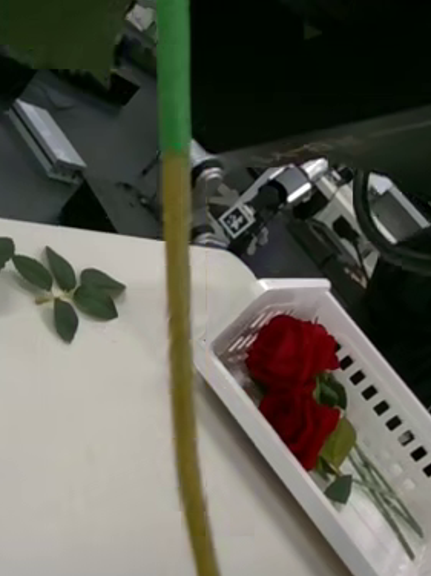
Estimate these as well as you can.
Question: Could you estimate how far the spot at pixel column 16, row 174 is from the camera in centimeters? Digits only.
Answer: 239

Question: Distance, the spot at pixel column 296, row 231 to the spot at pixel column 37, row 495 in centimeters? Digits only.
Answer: 470

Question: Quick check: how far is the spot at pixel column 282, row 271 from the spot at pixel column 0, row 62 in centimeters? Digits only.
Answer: 214

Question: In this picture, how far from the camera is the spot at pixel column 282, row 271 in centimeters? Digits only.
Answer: 404

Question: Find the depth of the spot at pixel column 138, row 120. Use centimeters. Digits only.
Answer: 416

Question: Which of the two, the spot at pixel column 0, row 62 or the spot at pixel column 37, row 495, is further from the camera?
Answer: spot at pixel column 0, row 62

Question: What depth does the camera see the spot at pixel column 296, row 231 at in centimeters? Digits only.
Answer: 497

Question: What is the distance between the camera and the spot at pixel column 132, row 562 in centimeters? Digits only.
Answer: 39

